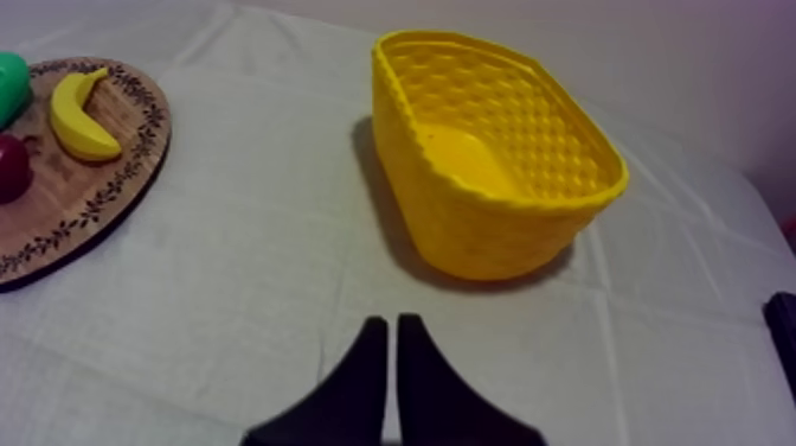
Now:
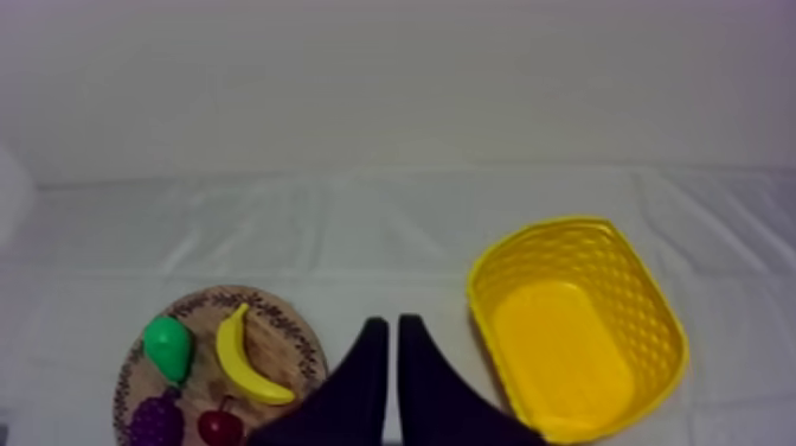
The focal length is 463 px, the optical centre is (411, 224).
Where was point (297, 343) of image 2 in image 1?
[146, 109]
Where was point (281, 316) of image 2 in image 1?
[138, 86]
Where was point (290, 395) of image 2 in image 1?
[115, 146]
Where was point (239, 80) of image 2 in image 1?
out of view
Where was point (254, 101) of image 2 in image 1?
out of view
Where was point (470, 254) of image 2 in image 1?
[366, 91]
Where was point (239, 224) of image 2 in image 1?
[128, 23]
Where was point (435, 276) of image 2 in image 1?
[322, 96]
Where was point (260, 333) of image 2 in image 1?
[107, 99]
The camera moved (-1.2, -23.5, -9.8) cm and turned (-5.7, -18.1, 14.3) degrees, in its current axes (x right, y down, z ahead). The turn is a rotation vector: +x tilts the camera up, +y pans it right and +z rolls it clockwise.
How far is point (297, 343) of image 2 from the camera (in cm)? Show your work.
Same point in image 1: (146, 109)
Lens distortion: too large to triangulate
Depth ≈ 51.6 cm
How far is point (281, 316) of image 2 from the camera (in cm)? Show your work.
Same point in image 1: (138, 86)
Lens distortion: too large to triangulate
Depth ≈ 54.1 cm
